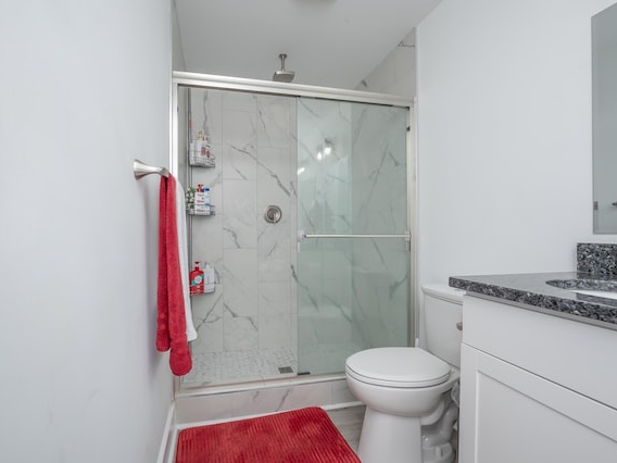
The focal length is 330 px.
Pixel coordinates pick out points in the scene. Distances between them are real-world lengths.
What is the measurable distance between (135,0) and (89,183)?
0.71m

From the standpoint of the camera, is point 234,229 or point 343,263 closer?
point 343,263

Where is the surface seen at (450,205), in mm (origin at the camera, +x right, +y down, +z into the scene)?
(820, -148, 1913)

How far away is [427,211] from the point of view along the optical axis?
84.5 inches

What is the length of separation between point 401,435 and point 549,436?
827mm

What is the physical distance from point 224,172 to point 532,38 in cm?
225

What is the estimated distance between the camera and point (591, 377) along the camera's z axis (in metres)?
0.65

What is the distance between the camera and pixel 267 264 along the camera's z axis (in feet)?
9.79

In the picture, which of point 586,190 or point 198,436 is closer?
point 586,190

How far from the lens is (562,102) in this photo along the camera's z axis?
1.27 meters

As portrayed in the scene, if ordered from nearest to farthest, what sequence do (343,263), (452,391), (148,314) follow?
(148,314) < (452,391) < (343,263)

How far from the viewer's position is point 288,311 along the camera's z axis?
3.03 m

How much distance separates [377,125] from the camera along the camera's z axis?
7.37 feet

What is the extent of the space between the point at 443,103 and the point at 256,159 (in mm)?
1606

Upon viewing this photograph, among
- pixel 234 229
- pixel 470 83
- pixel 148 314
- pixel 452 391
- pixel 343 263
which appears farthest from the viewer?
pixel 234 229

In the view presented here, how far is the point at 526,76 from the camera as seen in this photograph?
1420mm

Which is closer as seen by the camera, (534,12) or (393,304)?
(534,12)

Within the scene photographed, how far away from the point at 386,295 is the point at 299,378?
785 millimetres

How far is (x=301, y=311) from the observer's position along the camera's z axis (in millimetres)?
2145

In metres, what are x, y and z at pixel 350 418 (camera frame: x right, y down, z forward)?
(0.24, 1.10, 1.94)

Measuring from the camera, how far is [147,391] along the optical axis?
1.14 meters

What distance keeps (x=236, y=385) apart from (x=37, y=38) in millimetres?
1929

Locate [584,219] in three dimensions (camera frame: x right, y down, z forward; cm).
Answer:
(100, -5, 120)
